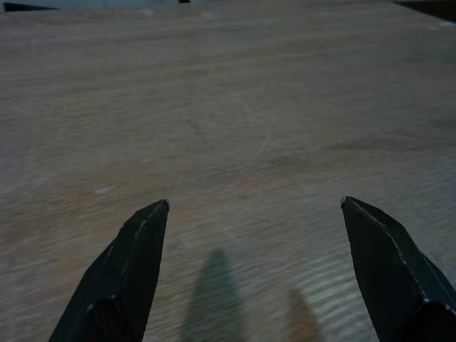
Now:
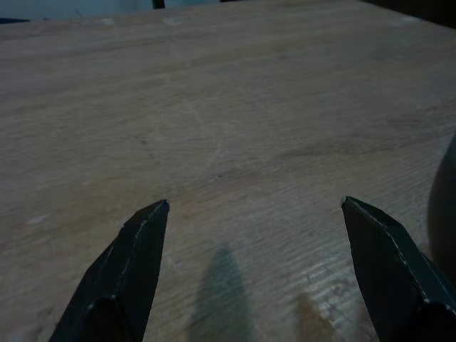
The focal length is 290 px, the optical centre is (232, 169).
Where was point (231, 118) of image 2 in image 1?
[277, 110]
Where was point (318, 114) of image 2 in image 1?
[361, 111]
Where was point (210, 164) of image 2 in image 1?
[261, 151]
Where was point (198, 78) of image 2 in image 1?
[241, 70]
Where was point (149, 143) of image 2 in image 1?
[200, 128]
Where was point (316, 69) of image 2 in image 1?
[356, 68]
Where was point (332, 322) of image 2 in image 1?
hidden
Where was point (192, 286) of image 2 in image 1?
[254, 259]
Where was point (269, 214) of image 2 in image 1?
[322, 200]
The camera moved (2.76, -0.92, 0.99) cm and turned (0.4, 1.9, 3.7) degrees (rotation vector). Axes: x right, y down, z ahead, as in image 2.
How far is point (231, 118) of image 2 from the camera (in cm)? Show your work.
In image 1: (277, 110)
Lens distortion: small
With the camera's turn undone = (277, 110) rotated by (-0.4, -1.9, -3.7) degrees = (263, 110)
Disparity in x = 263 - 231 = 32 px
Pixels from centre = 263 - 232 = 31 px
Depth = (focal length × move right - pixels from centre × move ahead) / disparity = (290 × 2.76 - 31 × 0.99) / 32 = (800.4 - 30.69) / 32 = 769.71 / 32 = 24.1 cm
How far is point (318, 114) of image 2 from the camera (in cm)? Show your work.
In image 1: (361, 111)
Lens distortion: small
With the camera's turn undone = (361, 111) rotated by (-0.4, -1.9, -3.7) degrees = (346, 106)
Disparity in x = 346 - 318 = 28 px
Pixels from centre = 346 - 232 = 114 px
Depth = (focal length × move right - pixels from centre × move ahead) / disparity = (290 × 2.76 - 114 × 0.99) / 28 = (800.4 - 112.86) / 28 = 687.54 / 28 = 24.6 cm
